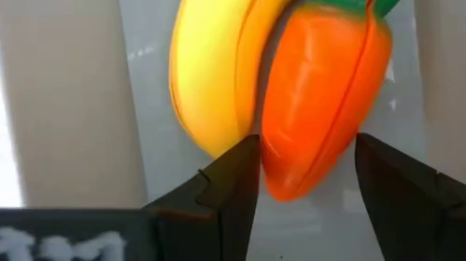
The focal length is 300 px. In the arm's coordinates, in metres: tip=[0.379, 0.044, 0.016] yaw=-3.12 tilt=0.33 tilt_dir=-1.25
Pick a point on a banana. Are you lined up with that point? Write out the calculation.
Banana: at (222, 47)
Going straight down, the gripper lands at: (306, 144)
Error right in the image ≈ -0.030 m
Error up in the image ≈ 0.035 m
Image right, in the arm's axes = (cos(yaw), sin(yaw)) = (cos(-3.12), sin(-3.12)) = (-1.000, -0.022)
Image up, in the arm's axes = (-sin(yaw), cos(yaw)) = (0.022, -1.000)
Move = error right * image right + error up * image up = -0.030 * (-1.000, -0.022) + 0.035 * (0.022, -1.000) = (0.031, -0.034) m
Target = tip + move = (0.379, 0.044) + (0.031, -0.034) = (0.410, 0.010) m
Length of the move = sqrt(0.031^2 + (-0.034)^2) = 0.046 m
Lined up (within 0.02 m)? 0.046 >= 0.02, so no
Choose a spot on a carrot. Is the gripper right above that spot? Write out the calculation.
Carrot: at (322, 103)
Going straight down, the gripper lands at: (306, 144)
Error right in the image ≈ 0.005 m
Error up in the image ≈ 0.016 m
Image right, in the arm's axes = (cos(yaw), sin(yaw)) = (cos(-3.12), sin(-3.12)) = (-1.000, -0.022)
Image up, in the arm's axes = (-sin(yaw), cos(yaw)) = (0.022, -1.000)
Move = error right * image right + error up * image up = 0.005 * (-1.000, -0.022) + 0.016 * (0.022, -1.000) = (-0.005, -0.016) m
Target = tip + move = (0.379, 0.044) + (-0.005, -0.016) = (0.374, 0.028) m
Length of the move = sqrt((-0.005)^2 + (-0.016)^2) = 0.017 m
Lined up (within 0.02 m)? 0.017 < 0.02, so yes
